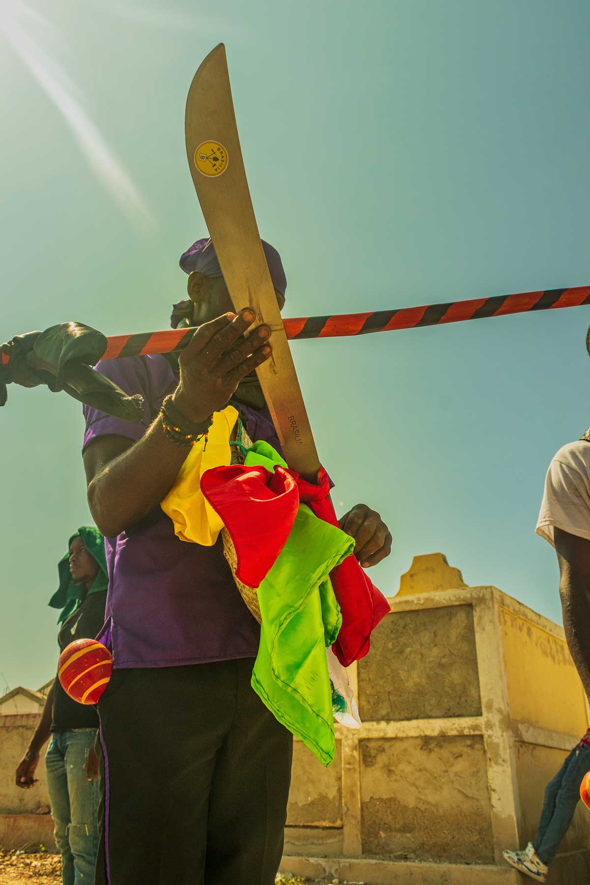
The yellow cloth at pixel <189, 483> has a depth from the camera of 1300 mm.
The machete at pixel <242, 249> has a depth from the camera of 1200 mm.
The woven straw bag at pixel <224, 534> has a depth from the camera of 1312 mm.
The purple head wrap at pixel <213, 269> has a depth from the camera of 1583 mm.
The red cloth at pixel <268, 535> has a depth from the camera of 1178 mm.
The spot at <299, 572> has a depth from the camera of 1224 mm.
